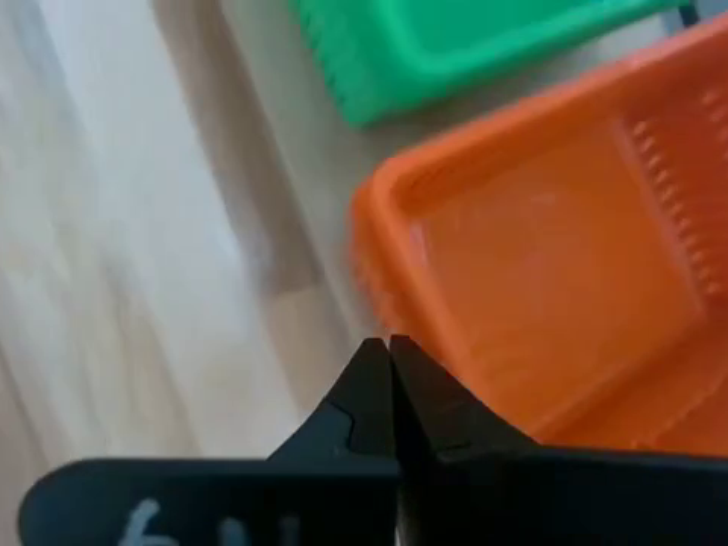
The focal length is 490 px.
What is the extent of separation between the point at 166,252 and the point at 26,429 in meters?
0.085

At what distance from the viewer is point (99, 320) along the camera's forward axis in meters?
0.185

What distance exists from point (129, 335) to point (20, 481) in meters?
0.065

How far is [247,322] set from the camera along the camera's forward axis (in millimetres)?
204

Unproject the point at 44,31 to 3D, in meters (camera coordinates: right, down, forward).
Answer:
(-0.130, -0.098, 0.187)

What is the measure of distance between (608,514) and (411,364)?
0.179ft

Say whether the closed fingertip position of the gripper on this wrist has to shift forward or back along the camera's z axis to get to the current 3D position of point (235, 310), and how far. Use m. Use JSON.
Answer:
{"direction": "forward", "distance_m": 0.094}

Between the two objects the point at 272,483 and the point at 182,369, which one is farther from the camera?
the point at 182,369

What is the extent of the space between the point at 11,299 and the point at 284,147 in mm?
126

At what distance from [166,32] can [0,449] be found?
0.180m

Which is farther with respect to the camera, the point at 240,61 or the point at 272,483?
the point at 240,61

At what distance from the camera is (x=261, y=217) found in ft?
0.689

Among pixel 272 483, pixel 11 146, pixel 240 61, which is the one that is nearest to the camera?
pixel 272 483

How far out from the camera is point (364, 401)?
73 millimetres

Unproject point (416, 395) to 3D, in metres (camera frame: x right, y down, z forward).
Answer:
(0.008, 0.019, 0.076)

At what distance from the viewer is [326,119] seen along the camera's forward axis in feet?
0.732

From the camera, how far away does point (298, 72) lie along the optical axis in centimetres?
22.1

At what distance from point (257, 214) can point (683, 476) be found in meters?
0.192

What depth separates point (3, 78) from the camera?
0.180m

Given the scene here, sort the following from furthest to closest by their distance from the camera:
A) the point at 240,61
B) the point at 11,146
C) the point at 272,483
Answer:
the point at 240,61 → the point at 11,146 → the point at 272,483

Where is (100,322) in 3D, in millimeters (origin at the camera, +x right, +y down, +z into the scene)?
(-104, 20, 185)

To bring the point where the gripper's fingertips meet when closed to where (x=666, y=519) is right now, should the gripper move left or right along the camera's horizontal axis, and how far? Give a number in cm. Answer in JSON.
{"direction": "right", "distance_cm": 1.9}

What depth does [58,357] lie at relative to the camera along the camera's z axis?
179 millimetres

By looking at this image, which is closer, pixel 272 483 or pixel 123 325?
pixel 272 483

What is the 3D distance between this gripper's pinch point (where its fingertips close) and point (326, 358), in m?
0.108

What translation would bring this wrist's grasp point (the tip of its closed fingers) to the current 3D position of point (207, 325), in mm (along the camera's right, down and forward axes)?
(-69, 3, 89)

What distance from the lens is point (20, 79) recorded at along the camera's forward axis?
18.2 cm
